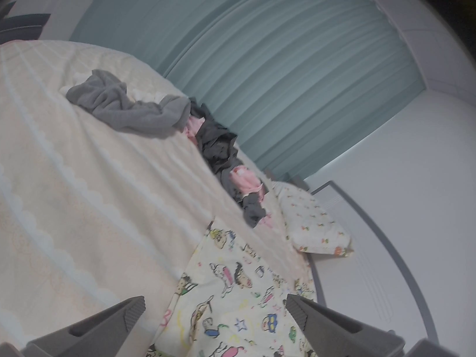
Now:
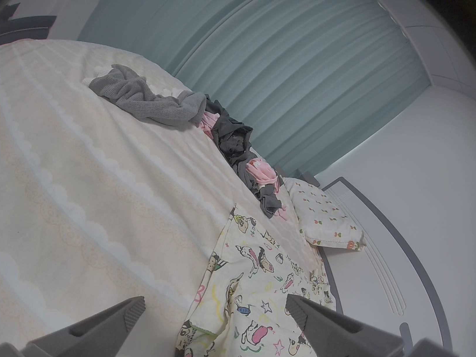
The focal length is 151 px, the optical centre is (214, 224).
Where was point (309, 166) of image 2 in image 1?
[299, 169]
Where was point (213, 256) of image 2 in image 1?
[183, 278]
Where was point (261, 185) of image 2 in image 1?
[244, 193]
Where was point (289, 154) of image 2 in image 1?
[279, 158]
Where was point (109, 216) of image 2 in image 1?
[76, 243]
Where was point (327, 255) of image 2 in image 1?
[315, 261]
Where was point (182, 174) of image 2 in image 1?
[155, 189]
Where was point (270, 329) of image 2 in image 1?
[241, 349]
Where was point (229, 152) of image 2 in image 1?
[212, 159]
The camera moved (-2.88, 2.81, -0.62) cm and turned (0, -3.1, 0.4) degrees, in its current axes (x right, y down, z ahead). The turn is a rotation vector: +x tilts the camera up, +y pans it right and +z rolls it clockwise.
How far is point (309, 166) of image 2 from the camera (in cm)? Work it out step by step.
Same point in image 1: (299, 169)
Lens distortion: too large to triangulate
Depth ~ 138.3 cm
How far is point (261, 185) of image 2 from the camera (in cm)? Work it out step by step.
Same point in image 1: (244, 193)
Lens distortion: small
Without the rotation = (244, 193) rotated by (0, 3.1, -0.4) degrees = (252, 192)
Parallax in x = 252 - 261 = -9 px, too small to triangulate
Depth ~ 43.6 cm
